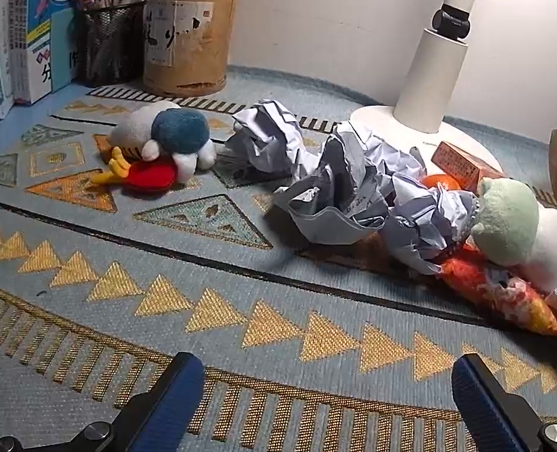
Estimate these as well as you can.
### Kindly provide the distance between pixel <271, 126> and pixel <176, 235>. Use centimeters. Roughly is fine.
9

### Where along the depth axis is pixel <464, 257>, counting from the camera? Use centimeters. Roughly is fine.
18

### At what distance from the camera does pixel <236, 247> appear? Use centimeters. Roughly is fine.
20

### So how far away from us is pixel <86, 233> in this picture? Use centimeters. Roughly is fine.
19

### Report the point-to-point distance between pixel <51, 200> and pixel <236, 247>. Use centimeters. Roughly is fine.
14

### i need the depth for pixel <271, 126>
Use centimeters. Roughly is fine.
23

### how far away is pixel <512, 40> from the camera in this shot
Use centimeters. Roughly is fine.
31

